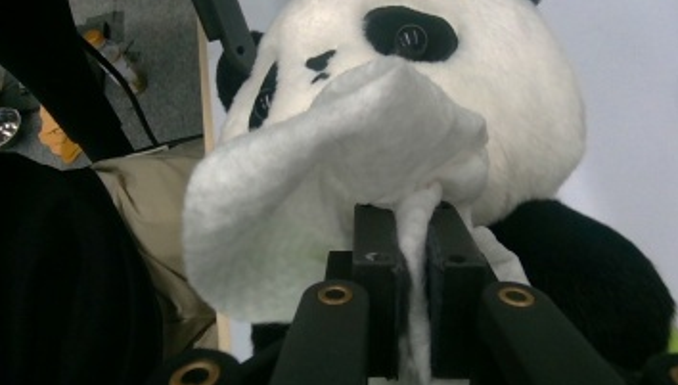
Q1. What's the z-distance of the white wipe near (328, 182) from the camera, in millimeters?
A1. 91 mm

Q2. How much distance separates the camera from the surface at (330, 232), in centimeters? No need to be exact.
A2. 10 cm

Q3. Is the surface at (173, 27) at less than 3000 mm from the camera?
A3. yes

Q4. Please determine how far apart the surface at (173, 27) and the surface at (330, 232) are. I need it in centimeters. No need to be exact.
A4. 143 cm

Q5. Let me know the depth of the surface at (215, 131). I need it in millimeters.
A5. 293 mm

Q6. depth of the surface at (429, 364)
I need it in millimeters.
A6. 78 mm

